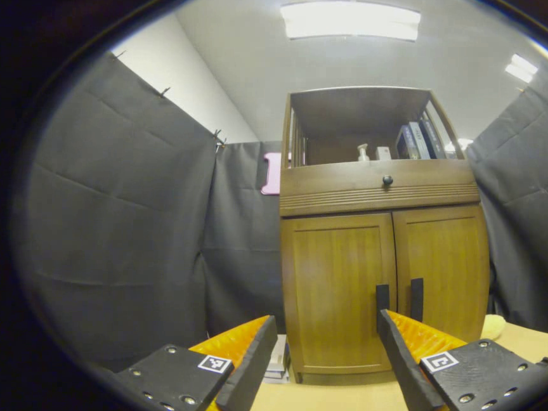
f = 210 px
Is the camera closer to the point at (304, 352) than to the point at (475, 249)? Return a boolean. false
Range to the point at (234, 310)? approx. 1054mm
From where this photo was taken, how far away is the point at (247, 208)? approx. 1296mm
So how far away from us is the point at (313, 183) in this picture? approx. 548mm
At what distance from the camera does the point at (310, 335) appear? approx. 444mm
